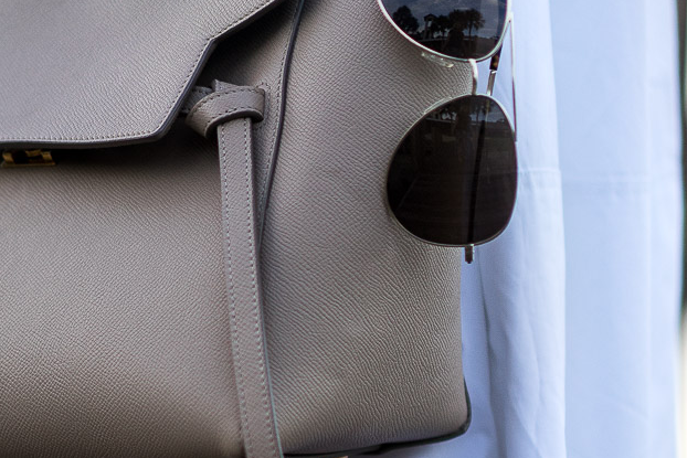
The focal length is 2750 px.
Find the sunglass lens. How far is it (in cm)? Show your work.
Position in the image: (456, 172)
Edges: (432, 238), (482, 98)
Size in the image = sqrt((482 - 432)^2 + (238 - 98)^2) = 149 px
Real size ≈ 5.6 cm
Distance from the camera = focal length * real size / size in the image = 2750 * 5.6 / 149 = 103.4 cm
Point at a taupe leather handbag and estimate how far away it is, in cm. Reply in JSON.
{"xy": [92, 208], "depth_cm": 106.0}
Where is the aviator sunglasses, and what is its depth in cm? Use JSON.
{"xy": [468, 127], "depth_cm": 103.6}
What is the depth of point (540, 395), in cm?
111.1
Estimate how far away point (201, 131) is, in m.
1.038
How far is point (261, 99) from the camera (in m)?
1.035
